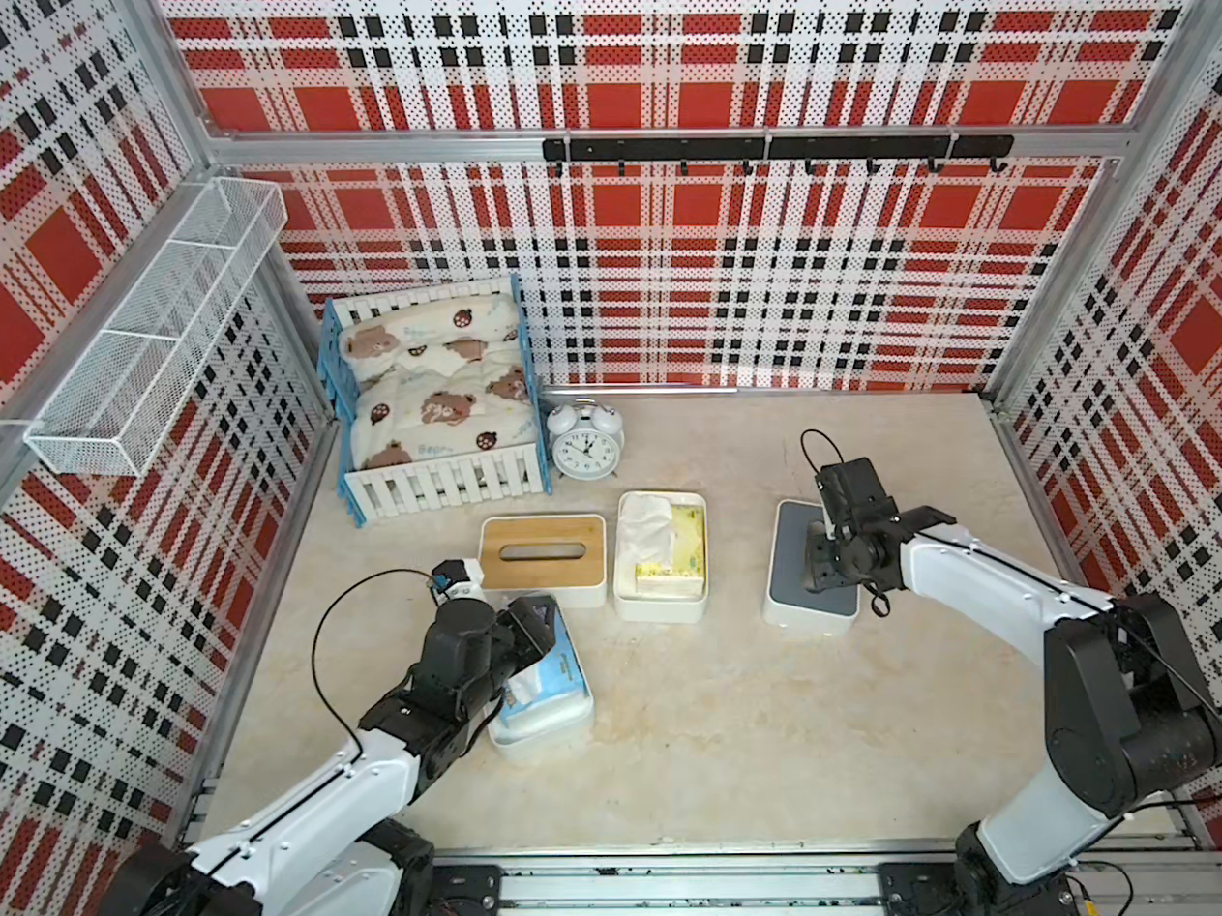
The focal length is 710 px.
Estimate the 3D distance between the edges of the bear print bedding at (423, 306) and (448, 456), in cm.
24.0
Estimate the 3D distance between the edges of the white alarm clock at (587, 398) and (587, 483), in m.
0.137
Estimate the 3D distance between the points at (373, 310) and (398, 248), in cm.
10.2
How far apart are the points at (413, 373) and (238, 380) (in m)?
0.247
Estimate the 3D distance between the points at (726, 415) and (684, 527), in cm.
31.3
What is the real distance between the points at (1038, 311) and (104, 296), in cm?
125.1
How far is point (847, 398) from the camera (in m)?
1.268
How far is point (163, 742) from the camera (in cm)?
84.1
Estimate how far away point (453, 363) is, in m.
1.154
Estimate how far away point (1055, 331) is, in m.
1.124
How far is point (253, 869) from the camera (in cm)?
44.9
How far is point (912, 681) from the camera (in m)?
0.913
